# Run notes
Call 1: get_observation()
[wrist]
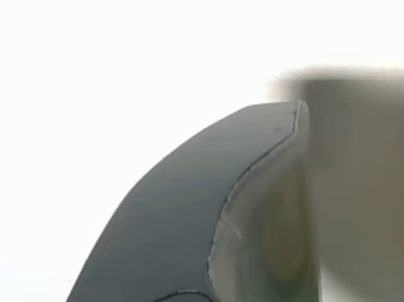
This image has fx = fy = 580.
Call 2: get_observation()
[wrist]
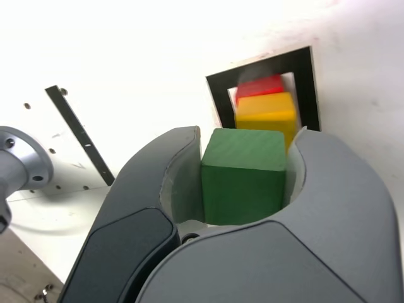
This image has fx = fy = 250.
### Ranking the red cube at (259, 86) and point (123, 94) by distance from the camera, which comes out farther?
point (123, 94)

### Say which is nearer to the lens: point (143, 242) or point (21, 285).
point (143, 242)

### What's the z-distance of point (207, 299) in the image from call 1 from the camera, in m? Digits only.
0.074

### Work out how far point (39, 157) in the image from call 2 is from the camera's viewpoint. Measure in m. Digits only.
0.339

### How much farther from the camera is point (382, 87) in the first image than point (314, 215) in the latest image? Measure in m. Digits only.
0.077

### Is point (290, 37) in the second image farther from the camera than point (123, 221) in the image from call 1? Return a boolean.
true

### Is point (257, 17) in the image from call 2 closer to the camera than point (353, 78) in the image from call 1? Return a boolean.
false

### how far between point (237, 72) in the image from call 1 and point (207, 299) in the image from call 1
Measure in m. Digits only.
0.092

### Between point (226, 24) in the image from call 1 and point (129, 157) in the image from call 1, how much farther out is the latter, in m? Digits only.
0.040

